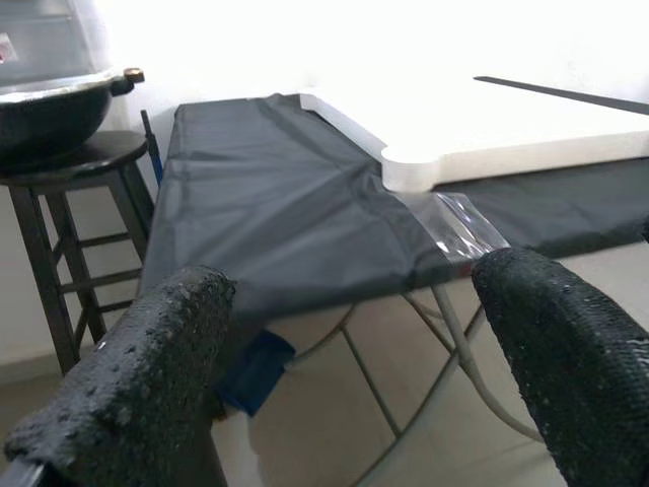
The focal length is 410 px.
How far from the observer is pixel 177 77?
0.885m

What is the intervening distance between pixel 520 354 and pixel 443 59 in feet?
3.592

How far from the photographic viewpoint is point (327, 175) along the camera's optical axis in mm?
434

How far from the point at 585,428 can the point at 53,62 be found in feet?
2.564

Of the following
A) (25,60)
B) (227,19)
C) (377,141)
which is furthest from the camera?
(227,19)

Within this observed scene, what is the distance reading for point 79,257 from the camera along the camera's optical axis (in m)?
0.922

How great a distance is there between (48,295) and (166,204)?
1.737ft

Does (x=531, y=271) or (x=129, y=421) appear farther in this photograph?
(x=531, y=271)

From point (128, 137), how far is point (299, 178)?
20.81 inches

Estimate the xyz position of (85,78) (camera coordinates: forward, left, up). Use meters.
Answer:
(0.648, 0.386, 0.264)

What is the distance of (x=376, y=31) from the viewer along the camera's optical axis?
3.153ft

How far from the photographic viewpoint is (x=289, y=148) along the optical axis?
21.15 inches

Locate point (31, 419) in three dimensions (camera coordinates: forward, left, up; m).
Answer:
(0.056, 0.041, -0.023)

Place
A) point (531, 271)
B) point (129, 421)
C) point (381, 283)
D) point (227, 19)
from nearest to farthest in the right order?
point (129, 421), point (531, 271), point (381, 283), point (227, 19)

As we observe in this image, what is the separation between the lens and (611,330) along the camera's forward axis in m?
0.064

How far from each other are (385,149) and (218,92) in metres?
0.634

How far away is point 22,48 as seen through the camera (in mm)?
600

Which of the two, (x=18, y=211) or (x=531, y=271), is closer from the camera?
(x=531, y=271)

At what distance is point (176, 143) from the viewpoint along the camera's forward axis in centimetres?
59.7

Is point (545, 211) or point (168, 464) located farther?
point (545, 211)

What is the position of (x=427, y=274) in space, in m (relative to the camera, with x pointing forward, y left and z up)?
(0.276, -0.064, -0.019)

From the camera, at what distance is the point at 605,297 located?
73mm

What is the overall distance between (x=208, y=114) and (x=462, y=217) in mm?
599
